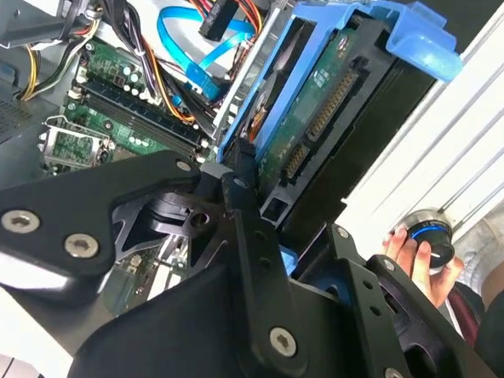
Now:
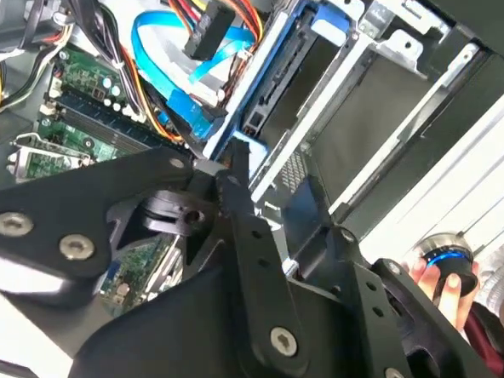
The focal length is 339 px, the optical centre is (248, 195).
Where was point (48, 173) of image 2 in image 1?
[72, 153]
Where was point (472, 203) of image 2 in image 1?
[450, 182]
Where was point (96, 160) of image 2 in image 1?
[115, 141]
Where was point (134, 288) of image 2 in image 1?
[146, 259]
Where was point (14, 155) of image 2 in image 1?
[45, 134]
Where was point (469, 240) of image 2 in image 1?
[449, 216]
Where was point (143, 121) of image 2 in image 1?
[158, 103]
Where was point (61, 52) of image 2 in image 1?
[87, 44]
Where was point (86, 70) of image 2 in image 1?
[108, 59]
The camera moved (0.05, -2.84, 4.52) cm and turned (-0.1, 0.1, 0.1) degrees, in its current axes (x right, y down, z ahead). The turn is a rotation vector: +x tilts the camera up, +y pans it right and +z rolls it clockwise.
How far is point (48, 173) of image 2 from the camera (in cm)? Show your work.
In image 1: (72, 153)
Lens distortion: small
Without the rotation = (72, 153) rotated by (0.1, -0.1, -0.1) degrees = (71, 153)
Parallax in x = 71 - 48 = 23 px
Pixels from centre = 71 - 248 = -177 px
Depth = (focal length × move right - pixels from centre × move ahead) / parallax = (339 × 0.05 - (-177) × 4.52) / 23 = (16.95 - (-800.04)) / 23 = 816.99 / 23 = 35.5 cm
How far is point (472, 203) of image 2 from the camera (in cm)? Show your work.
In image 1: (450, 182)
Lens distortion: small
Without the rotation = (450, 182) rotated by (0.1, -0.1, -0.1) degrees = (449, 181)
Parallax in x = 449 - 472 = -23 px
Pixels from centre = 449 - 248 = 201 px
Depth = (focal length × move right - pixels from centre × move ahead) / parallax = (339 × 0.05 - 201 × 4.52) / (-23) = (16.95 - 908.52) / (-23) = -891.57 / (-23) = 38.8 cm
